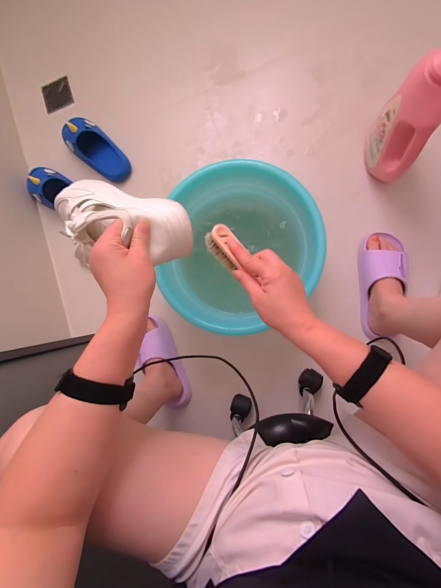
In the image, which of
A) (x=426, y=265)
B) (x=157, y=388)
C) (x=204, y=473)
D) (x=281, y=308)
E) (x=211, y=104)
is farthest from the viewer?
(x=211, y=104)

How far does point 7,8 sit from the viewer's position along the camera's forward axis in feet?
2.76

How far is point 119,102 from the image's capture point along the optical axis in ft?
2.69

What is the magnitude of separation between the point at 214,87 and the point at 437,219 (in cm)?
71.0

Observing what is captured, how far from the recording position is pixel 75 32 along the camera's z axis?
0.85 metres

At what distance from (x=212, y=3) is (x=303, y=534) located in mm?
1272

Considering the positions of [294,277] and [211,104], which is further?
[211,104]

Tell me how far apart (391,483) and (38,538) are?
0.36m

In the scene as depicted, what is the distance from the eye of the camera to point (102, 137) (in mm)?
735

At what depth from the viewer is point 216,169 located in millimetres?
597

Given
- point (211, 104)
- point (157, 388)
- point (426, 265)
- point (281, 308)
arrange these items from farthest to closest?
point (211, 104), point (426, 265), point (157, 388), point (281, 308)

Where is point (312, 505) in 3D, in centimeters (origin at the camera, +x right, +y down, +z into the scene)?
(9.9, 22.8, 29.0)

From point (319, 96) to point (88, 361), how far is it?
32.96 inches

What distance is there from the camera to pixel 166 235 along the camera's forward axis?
1.138 ft

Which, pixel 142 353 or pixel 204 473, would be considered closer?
pixel 204 473

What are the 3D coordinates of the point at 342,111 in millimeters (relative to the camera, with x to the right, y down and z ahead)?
(310, -465, 684)

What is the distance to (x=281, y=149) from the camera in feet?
2.43

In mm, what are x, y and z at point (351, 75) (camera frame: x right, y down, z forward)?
(340, -566, 696)

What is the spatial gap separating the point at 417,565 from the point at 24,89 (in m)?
1.34

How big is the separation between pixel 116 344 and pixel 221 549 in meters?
0.27

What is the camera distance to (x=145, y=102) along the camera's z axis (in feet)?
2.63

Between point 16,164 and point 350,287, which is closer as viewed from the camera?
point 350,287

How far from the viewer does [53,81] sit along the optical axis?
0.85 meters
